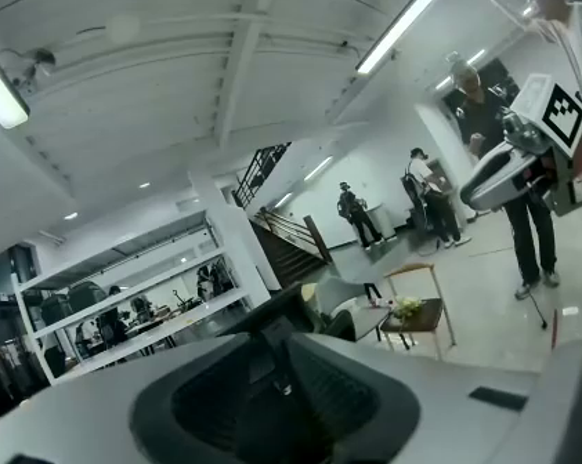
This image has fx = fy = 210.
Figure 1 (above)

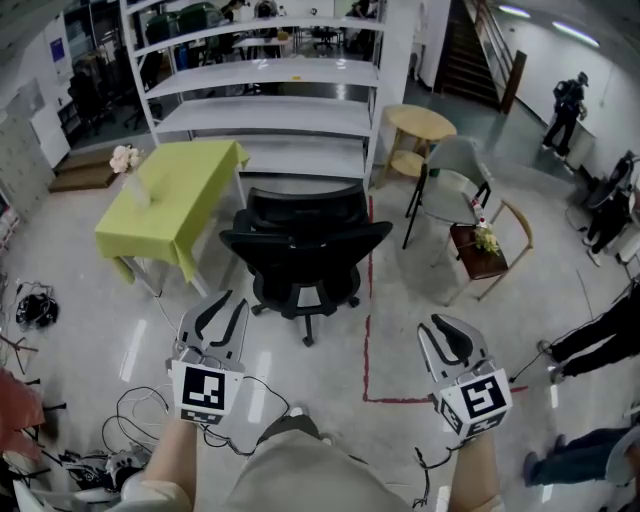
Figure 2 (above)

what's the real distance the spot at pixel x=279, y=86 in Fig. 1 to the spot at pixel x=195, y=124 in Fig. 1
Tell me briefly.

Just about 111 centimeters.

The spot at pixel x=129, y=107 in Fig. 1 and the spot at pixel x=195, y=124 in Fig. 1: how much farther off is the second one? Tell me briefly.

About 77 centimeters further away.

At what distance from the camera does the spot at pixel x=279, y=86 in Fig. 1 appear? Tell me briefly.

Somewhere near 221 centimeters.

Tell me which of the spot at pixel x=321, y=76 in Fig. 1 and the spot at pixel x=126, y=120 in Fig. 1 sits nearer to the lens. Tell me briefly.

The spot at pixel x=126, y=120 in Fig. 1 is nearer the lens.

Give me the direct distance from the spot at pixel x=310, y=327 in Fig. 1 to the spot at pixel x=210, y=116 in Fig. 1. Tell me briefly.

I get 248 centimeters.

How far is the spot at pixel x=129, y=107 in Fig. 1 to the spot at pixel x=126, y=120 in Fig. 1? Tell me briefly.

Around 17 centimeters, point to point.

